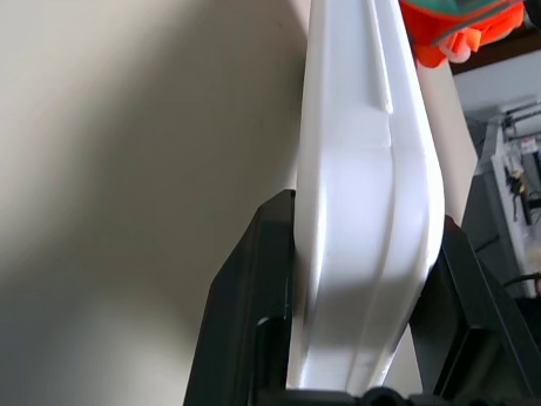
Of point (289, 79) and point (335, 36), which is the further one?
point (289, 79)

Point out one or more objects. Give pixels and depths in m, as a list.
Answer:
- case (362, 161): 0.091 m

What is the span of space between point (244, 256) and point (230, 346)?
0.024 m

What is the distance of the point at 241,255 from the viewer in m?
0.098

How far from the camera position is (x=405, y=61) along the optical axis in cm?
11.5

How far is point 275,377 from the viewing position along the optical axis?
0.089 m

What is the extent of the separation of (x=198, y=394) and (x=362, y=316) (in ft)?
0.136

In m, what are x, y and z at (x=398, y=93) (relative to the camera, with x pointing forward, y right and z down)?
(0.106, 0.030, -0.026)

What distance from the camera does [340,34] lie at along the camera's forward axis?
0.397 ft

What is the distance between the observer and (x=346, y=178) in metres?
0.089

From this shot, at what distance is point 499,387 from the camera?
77mm

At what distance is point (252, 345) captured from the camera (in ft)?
0.253

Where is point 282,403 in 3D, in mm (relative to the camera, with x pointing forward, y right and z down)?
(62, 2, 26)

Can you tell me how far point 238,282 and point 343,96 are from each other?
0.047m

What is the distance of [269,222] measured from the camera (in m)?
0.105

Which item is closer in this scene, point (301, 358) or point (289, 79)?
point (301, 358)

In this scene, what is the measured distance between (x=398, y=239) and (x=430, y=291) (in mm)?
18
